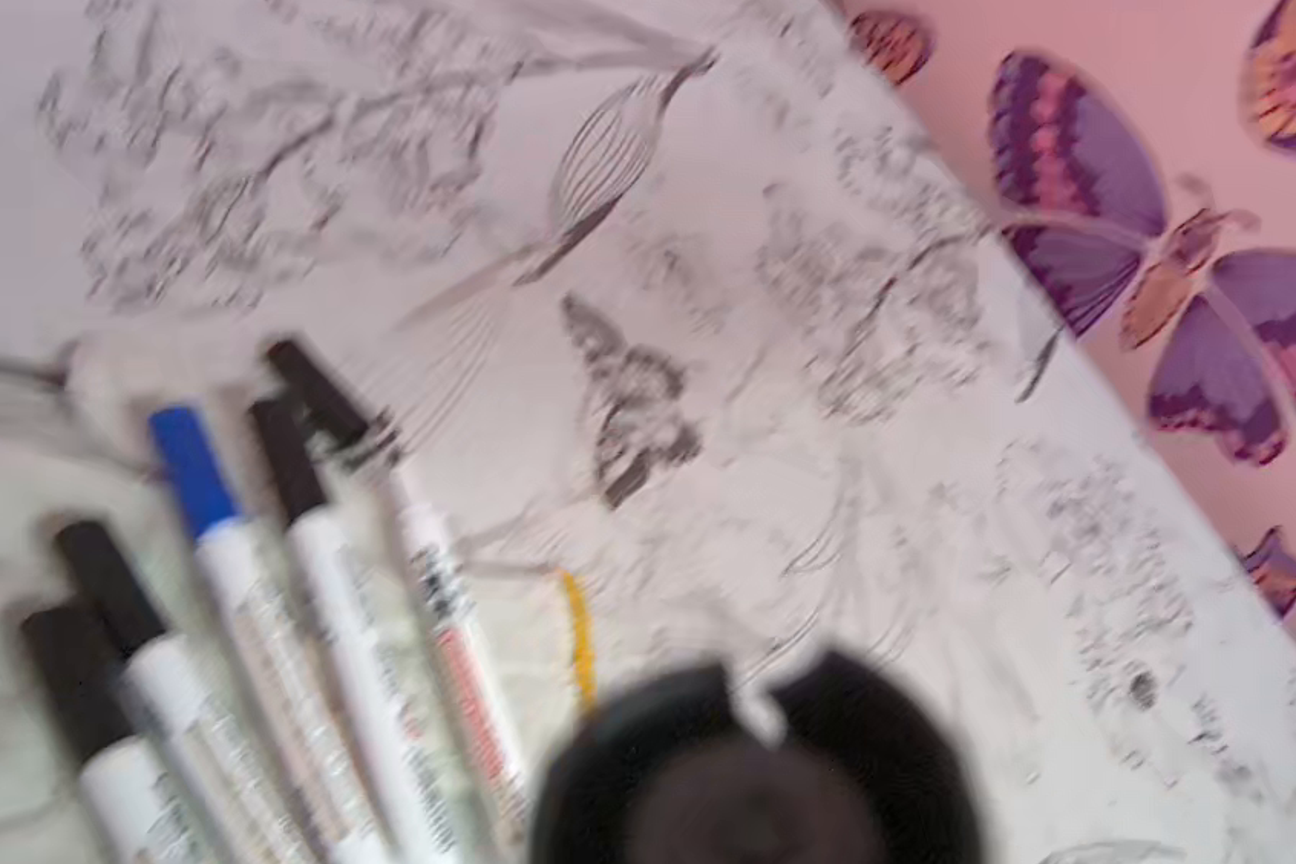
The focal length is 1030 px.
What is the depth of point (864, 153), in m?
0.612
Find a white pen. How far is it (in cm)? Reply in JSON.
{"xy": [120, 774], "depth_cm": 22.6}
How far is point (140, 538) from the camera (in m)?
0.261
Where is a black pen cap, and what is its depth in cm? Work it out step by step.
Location: (284, 441)
Endpoints: (269, 397), (307, 512)
Size in the image = √((307 - 269)² + (512 - 397)²) = 121 px
Actual size ≈ 3.3 cm
Depth = focal length × actual size / size in the image = 1030 × 3.3 / 121 = 28.1 cm
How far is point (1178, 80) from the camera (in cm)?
61.8
